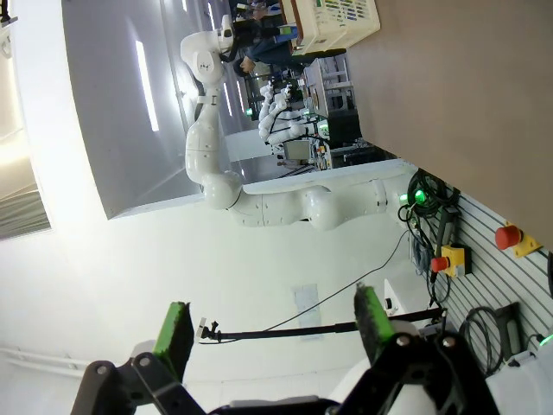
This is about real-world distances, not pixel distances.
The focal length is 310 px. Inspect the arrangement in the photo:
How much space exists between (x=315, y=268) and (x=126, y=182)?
1.830 m

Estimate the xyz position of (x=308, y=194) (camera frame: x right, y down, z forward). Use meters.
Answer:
(0.105, -0.059, 0.993)

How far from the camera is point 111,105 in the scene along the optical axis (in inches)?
93.34

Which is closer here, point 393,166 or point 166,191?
point 393,166

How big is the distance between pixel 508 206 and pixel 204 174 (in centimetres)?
87.5

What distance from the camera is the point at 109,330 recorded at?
2464 millimetres

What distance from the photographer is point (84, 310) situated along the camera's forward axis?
94.84 inches

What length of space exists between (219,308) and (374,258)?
1234 millimetres

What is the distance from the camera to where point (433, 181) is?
0.834 meters

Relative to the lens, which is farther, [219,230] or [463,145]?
[219,230]

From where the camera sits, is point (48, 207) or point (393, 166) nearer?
point (393, 166)

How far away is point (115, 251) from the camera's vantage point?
2.228 meters

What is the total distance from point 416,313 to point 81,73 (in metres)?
2.606

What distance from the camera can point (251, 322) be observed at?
2.341m

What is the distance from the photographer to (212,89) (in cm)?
94.5

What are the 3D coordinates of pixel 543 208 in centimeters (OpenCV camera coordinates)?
(31.4, -0.5, 26.6)

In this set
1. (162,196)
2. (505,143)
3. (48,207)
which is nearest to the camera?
(505,143)

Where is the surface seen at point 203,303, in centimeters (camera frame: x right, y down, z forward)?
(-56.8, 70.0, 231.2)

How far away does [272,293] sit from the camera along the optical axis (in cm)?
224.8

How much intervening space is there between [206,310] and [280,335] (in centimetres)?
179.5

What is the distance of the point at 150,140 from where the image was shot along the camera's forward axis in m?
3.162

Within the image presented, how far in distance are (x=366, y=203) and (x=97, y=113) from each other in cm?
226.2

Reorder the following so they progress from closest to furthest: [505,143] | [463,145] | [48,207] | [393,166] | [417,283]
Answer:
[505,143] < [463,145] < [417,283] < [393,166] < [48,207]
